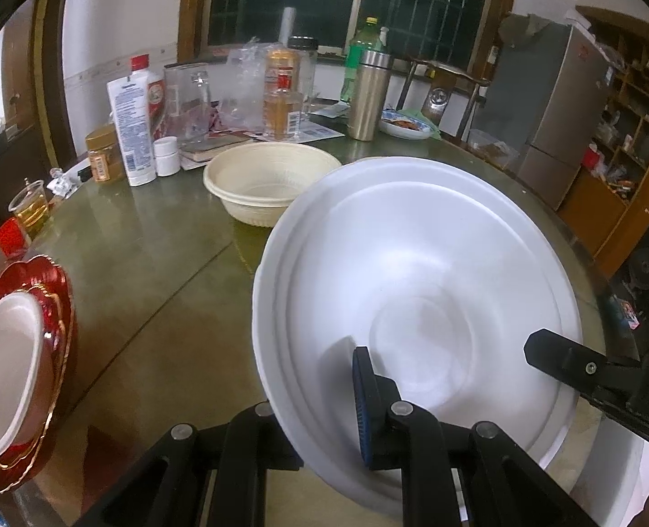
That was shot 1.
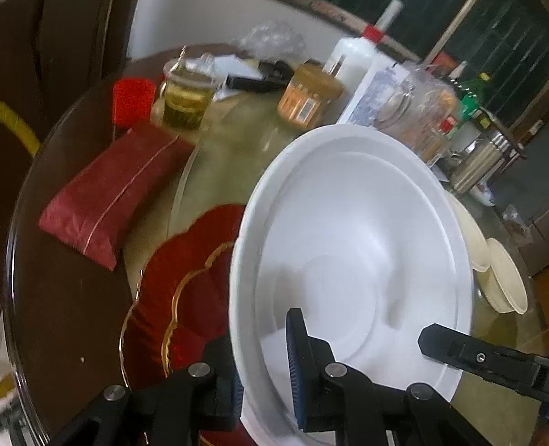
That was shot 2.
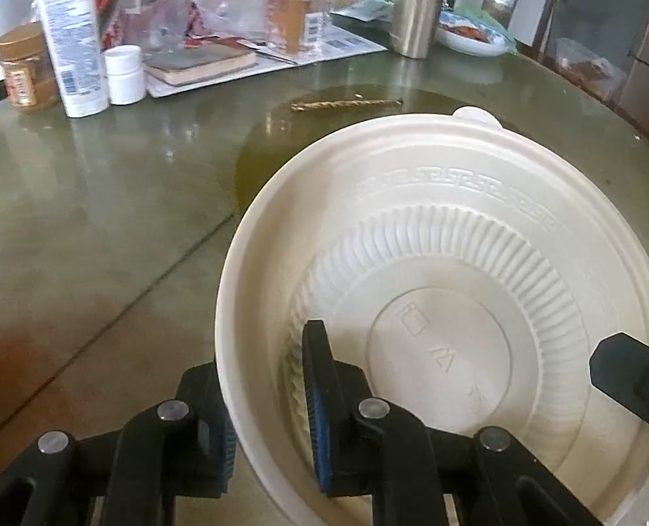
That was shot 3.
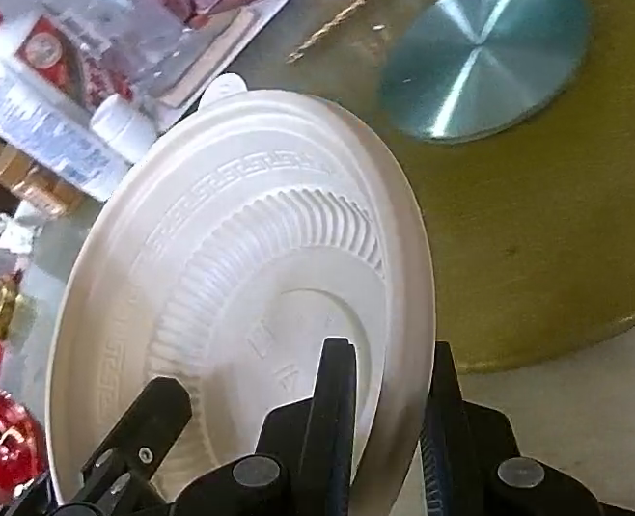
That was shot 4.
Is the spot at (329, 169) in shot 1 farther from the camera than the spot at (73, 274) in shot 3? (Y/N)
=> Y
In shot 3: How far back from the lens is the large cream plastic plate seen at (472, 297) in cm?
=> 15.0 cm
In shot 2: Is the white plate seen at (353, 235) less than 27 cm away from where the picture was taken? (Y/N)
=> Y
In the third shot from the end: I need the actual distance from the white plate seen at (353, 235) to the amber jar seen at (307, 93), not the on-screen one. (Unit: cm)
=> 25.6 cm
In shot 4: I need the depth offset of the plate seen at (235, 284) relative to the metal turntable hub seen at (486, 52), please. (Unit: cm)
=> -8.1 cm
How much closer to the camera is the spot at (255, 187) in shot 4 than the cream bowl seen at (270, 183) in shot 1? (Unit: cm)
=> 14.4 cm
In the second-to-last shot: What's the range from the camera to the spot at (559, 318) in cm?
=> 13.4 cm
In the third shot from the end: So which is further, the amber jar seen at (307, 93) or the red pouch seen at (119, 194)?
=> the amber jar
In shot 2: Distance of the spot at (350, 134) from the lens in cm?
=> 12.4 cm
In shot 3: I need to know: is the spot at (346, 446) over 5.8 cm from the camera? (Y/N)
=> Y
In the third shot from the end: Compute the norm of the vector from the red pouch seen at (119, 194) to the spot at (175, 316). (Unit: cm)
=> 13.8 cm
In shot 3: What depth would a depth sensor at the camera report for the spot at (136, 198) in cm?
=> 27.7 cm
